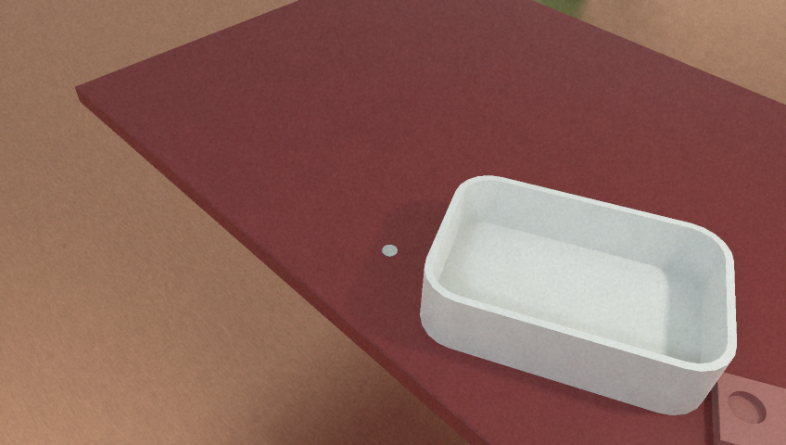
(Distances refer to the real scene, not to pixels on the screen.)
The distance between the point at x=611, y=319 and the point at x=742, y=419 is 14.9 cm.
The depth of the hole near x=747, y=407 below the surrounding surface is 0.9 cm.
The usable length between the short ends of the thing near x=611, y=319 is 27.7 cm.
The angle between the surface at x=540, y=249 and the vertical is 90 degrees.
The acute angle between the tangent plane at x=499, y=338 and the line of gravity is 0 degrees.
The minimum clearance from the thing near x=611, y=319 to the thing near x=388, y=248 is 5.0 cm.
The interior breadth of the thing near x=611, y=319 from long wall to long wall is 17.8 cm.
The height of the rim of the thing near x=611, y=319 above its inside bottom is 6.7 cm.
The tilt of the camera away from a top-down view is 46 degrees.
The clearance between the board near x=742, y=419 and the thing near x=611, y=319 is 0.4 cm.
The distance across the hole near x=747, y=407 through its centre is 3.4 cm.
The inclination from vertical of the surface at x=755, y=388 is 90 degrees.
